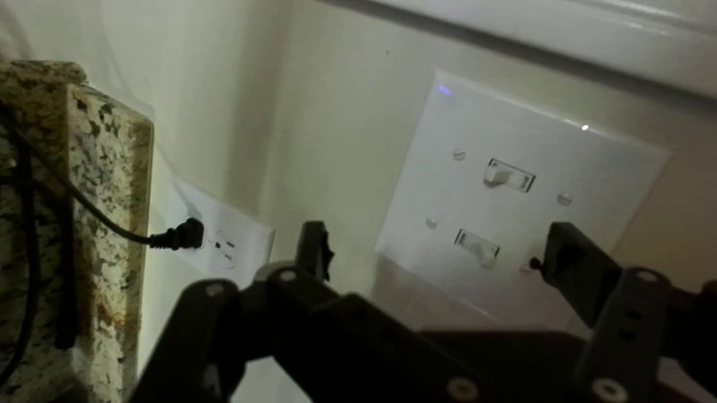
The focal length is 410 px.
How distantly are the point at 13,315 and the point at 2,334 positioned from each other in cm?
2.2

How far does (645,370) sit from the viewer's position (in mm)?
73

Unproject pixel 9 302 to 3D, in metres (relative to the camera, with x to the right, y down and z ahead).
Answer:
(-0.369, 0.105, 0.432)

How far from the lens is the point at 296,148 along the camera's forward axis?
29.5 cm

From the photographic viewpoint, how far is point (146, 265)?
1.402ft

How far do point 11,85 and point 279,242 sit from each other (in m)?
0.277

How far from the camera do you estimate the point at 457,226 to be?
0.247 meters

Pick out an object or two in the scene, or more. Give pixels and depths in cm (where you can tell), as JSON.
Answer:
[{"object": "dark cord", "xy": [101, 216]}, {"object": "black plug", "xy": [189, 233], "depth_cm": 35.6}, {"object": "outlet", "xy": [247, 243], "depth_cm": 34.1}, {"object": "white switch plate", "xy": [510, 215], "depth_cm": 23.0}]

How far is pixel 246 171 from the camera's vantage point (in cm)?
32.6

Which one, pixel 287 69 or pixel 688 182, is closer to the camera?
pixel 688 182

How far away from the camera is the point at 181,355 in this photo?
0.084 metres

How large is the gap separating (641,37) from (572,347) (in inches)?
6.06

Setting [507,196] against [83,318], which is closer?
[507,196]

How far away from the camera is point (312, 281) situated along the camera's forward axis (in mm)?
113

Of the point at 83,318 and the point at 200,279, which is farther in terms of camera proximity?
the point at 83,318

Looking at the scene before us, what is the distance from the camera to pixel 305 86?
280mm

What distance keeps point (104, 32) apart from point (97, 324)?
321 mm

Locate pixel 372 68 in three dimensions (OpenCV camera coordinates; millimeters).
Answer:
(7, -83, 252)
